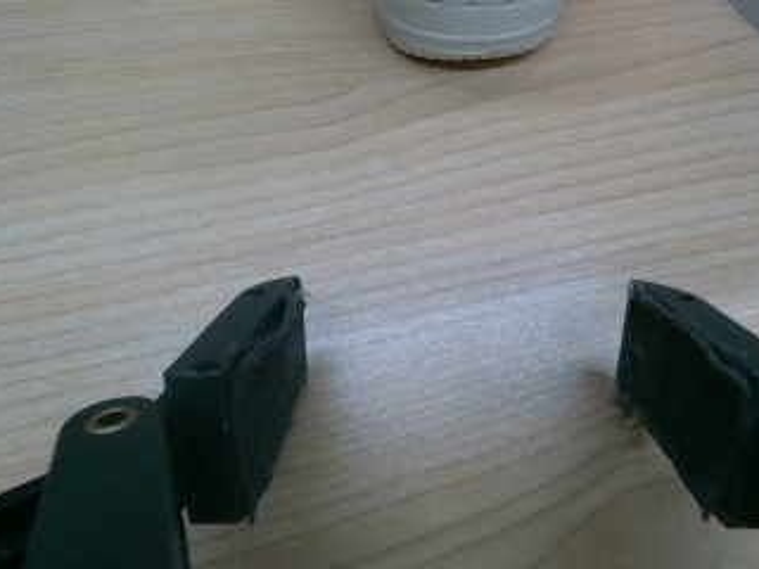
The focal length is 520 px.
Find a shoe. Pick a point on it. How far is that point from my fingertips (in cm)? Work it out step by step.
Where the fingertips would meet: at (461, 314), depth ≈ 11.2 cm
Shoe: at (444, 29), depth ≈ 14.1 cm
Ahead = object depth - fingertip depth = 14.1 - 11.2 = 2.9 cm
Right of the fingertips ≈ -0.2 cm
Down from the fingertips ≈ -7.7 cm
Total distance = √(ahead² + right² + down²) = √(2.9² + (-0.2)² + (-7.7)²) = 8.2 cm
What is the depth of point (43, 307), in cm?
11.4
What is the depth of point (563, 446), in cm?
10.0
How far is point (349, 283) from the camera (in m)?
0.117
